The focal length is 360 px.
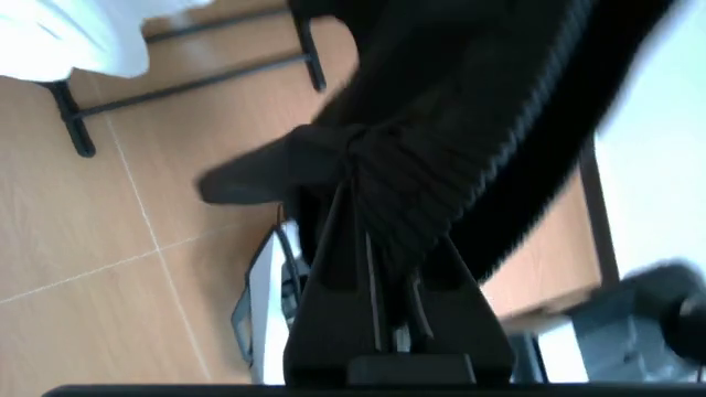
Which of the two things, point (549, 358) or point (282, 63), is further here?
point (282, 63)

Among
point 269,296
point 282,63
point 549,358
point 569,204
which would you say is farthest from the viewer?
point 569,204

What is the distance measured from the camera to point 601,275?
1587 millimetres

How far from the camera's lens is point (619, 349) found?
1.434 ft

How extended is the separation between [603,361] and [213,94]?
116.4 cm

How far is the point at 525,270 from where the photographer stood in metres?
1.485

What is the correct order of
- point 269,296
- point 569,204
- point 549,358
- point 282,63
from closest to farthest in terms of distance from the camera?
point 549,358, point 269,296, point 282,63, point 569,204

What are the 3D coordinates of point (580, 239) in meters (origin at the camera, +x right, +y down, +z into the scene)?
(1.010, 0.183, 1.548)

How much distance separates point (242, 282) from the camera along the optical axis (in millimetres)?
1215

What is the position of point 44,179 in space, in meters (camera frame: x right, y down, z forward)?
(-0.893, -0.055, 1.050)

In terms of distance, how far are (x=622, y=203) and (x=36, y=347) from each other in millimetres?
2103

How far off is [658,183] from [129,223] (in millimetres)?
1795

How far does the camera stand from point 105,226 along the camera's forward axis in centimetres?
110.3

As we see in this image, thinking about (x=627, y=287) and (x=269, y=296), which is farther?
(x=269, y=296)

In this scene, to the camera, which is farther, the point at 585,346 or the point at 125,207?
the point at 125,207

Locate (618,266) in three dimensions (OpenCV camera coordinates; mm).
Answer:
(1168, 297, 1535)

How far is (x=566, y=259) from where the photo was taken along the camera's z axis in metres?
1.535

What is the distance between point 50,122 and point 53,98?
7.1 centimetres

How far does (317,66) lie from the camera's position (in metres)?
1.198

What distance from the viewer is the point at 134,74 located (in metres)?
0.813

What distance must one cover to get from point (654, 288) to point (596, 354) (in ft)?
0.380

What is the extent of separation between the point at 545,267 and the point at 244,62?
4.673ft

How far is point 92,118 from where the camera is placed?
1067 mm
